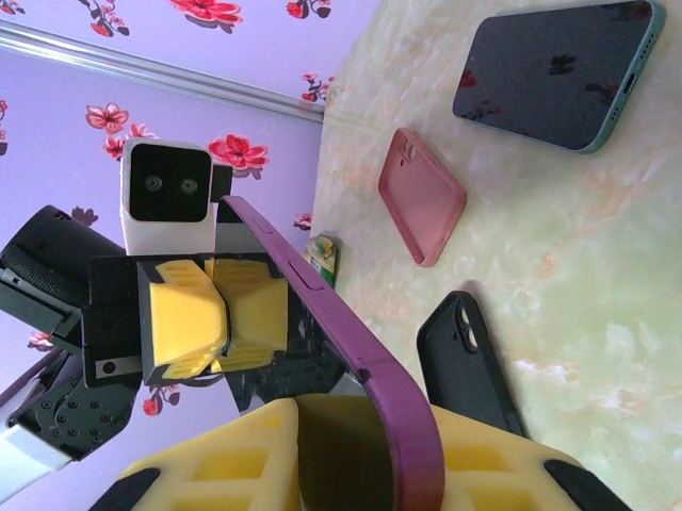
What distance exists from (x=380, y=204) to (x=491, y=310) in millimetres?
225

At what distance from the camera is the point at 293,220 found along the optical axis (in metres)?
0.856

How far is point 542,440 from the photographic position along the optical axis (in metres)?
0.215

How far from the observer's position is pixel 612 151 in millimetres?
201

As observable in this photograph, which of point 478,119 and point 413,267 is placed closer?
point 478,119

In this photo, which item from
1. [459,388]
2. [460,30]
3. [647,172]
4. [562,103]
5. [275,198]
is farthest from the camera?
[275,198]

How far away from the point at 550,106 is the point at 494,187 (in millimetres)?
64

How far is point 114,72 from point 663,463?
0.913 metres

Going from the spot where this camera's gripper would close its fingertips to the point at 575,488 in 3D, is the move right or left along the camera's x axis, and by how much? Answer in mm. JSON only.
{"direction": "right", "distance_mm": 30}

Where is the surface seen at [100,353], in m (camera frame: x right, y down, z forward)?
(-0.124, 0.050, 0.210)

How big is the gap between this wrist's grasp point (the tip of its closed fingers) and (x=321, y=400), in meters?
0.011

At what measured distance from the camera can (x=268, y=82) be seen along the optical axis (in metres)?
0.802

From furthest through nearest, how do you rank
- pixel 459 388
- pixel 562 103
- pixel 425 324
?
pixel 425 324
pixel 459 388
pixel 562 103

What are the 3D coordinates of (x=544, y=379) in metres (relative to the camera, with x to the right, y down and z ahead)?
(0.107, 0.066, 0.220)

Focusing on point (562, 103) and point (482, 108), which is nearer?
point (562, 103)

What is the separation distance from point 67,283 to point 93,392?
3.18 inches

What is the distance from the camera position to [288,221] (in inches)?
33.57

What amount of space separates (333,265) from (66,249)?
0.355 m

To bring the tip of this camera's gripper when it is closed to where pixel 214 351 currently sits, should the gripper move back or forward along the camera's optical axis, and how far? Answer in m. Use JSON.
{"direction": "forward", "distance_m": 0.077}

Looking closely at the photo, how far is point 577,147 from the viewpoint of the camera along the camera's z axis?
212 mm

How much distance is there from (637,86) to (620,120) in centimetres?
1.6

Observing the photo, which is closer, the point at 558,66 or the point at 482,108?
the point at 558,66

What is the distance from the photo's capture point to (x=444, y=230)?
0.324 meters

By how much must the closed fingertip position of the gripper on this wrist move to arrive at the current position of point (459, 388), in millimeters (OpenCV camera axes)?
(77, 54, 189)

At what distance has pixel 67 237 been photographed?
0.849ft

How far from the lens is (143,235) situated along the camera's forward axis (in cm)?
22.4

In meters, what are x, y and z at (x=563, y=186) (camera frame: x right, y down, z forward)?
(0.120, -0.038, 0.227)
